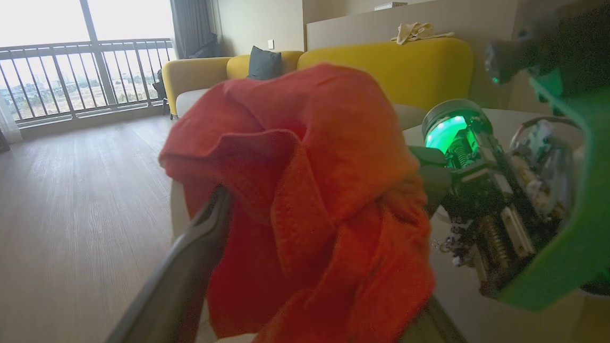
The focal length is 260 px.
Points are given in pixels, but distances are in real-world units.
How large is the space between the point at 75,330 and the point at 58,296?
0.176m

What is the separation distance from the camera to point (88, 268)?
0.832 metres

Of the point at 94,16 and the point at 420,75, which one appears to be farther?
the point at 94,16

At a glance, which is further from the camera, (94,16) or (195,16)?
(195,16)

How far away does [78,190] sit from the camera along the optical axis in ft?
4.430

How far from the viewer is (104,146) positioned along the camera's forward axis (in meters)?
2.022

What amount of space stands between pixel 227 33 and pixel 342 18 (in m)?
1.793

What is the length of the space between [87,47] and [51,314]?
310.3 cm

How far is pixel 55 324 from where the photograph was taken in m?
0.651

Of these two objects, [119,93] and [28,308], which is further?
[119,93]

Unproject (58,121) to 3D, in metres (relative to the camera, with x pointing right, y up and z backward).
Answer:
(-2.612, 0.522, -2.530)

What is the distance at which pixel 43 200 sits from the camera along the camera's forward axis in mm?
1248

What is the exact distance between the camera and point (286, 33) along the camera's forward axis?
7.626 ft

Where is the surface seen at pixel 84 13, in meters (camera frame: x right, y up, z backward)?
(-2.351, 1.693, -2.482)

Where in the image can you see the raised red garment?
[315,187]

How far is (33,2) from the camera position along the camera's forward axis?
86.03 inches

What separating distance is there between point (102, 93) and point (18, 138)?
0.921 meters

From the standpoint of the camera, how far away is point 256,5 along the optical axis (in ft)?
8.196
